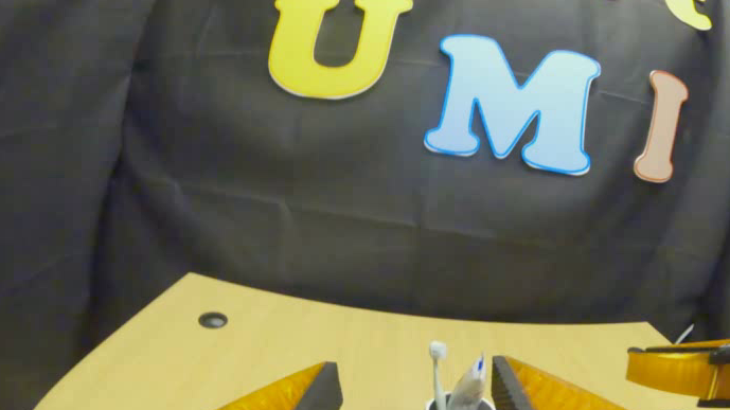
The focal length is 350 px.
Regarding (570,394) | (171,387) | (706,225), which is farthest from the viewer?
(706,225)

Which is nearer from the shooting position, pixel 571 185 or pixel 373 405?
pixel 373 405

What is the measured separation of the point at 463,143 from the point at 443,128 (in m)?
0.063

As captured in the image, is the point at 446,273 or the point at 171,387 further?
the point at 446,273

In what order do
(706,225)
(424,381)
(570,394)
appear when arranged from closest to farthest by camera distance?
(570,394)
(424,381)
(706,225)

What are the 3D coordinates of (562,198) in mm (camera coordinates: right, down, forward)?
(480, -19, 721)

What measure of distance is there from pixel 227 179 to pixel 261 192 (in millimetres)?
106

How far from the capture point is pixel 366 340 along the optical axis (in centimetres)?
55.7

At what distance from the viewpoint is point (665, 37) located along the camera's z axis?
1.804ft

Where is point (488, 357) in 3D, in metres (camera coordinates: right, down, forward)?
(0.217, 0.321, 0.526)

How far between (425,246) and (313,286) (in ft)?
1.054

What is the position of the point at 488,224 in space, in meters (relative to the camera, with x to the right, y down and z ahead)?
(0.299, 0.053, 0.772)

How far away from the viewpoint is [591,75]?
2.110ft

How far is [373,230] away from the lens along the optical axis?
822 mm

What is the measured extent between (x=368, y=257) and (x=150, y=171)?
0.701m

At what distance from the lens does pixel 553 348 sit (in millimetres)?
554

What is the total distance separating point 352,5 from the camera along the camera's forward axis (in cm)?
74.7

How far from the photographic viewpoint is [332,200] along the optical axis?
81.9 centimetres

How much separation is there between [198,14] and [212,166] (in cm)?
56.1

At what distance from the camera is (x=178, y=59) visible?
2.639 ft

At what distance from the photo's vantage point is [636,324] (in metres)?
0.634

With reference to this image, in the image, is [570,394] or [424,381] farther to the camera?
[424,381]

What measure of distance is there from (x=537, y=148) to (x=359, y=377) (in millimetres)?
682
